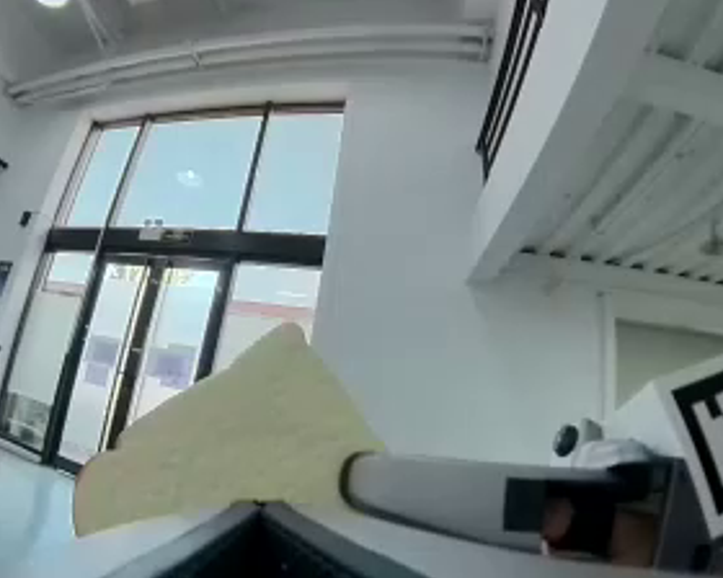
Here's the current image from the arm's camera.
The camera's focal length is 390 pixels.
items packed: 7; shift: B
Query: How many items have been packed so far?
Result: So far, 7 items have been packed.
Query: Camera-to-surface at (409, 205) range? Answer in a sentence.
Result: The distance between the lens and the surface at (409, 205) is 337 cm.
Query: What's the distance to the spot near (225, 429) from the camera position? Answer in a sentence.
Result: From the lens, the spot near (225, 429) is about 15 cm away.
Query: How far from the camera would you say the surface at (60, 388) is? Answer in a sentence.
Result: From the look of it, the surface at (60, 388) is 294 cm from the camera.
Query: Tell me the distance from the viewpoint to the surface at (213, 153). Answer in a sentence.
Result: Along the camera's viewing axis, the surface at (213, 153) is 392 cm out.
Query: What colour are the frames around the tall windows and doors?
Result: The frames are black.
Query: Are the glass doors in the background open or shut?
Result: They look shut.
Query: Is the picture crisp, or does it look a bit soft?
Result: It looks a bit soft, with fine details blurred.
